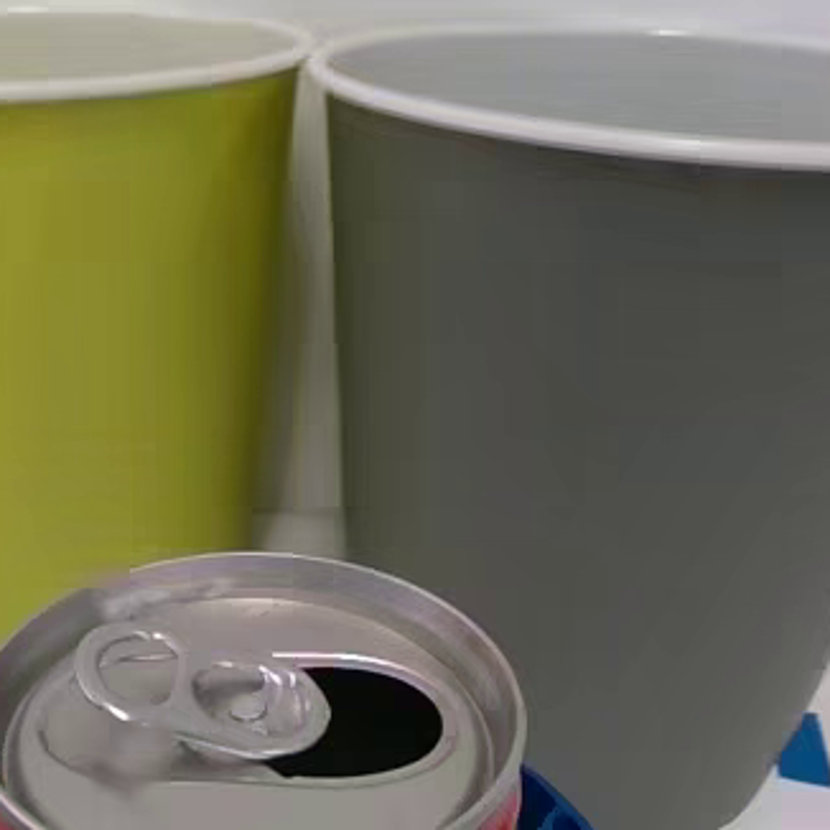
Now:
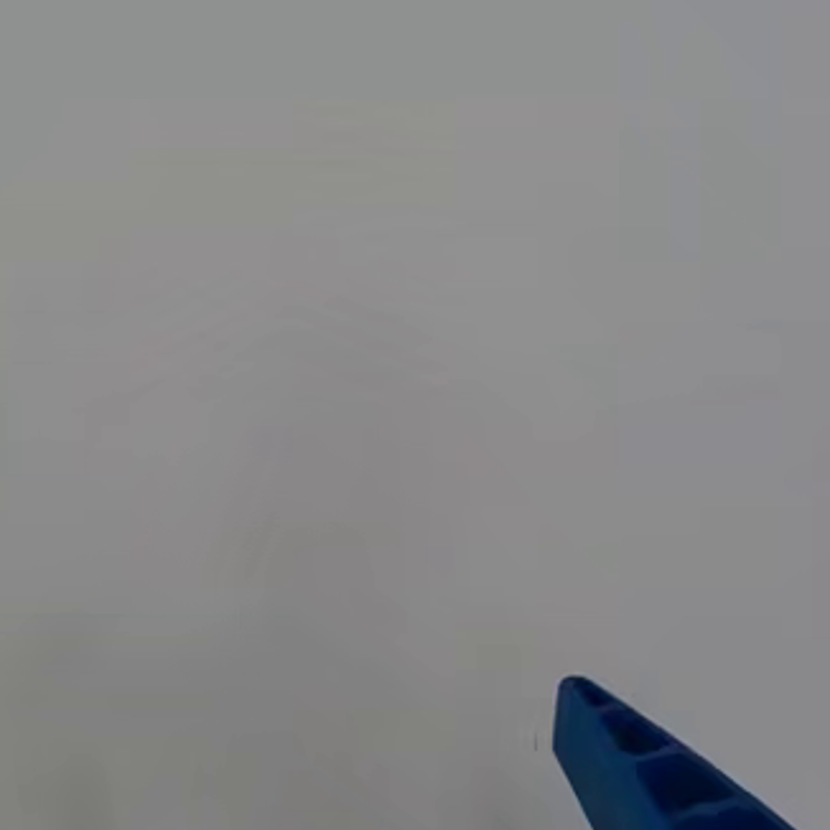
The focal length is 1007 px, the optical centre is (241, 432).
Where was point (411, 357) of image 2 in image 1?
out of view
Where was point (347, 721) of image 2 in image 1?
out of view
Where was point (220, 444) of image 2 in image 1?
out of view
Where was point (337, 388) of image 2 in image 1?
out of view
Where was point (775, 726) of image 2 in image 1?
out of view
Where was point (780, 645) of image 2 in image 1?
out of view
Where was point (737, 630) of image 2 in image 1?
out of view
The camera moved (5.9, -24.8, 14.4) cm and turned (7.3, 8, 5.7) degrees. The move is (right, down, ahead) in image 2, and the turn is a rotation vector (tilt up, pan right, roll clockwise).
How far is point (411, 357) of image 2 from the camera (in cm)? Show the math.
In image 1: out of view, so can't triangulate
Estimated depth ≈ 20.5 cm
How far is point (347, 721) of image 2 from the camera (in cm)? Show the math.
In image 1: out of view, so can't triangulate
Estimated depth ≈ 23.3 cm
